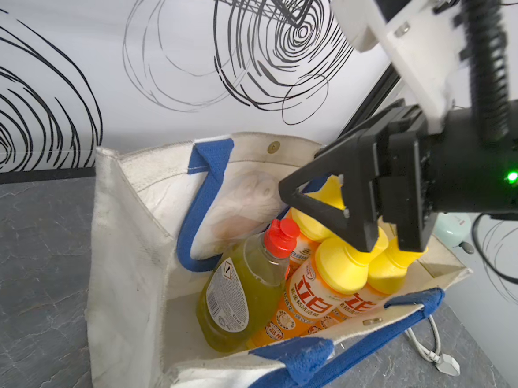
Question: If a robot mixed up left and right and fetched what it thought was the left one of the orange bottles located at (312, 298) and the yellow-green bottle located at (230, 294) in this image, which would it bring, the orange bottles located at (312, 298) or the yellow-green bottle located at (230, 294)? Format: JSON
Answer: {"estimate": "the orange bottles"}

Question: If the orange bottles located at (312, 298) had been mistakenly moved to exactly where the yellow-green bottle located at (230, 294) is, which way would it need to go back in the image, left or right? Format: JSON
Answer: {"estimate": "right"}

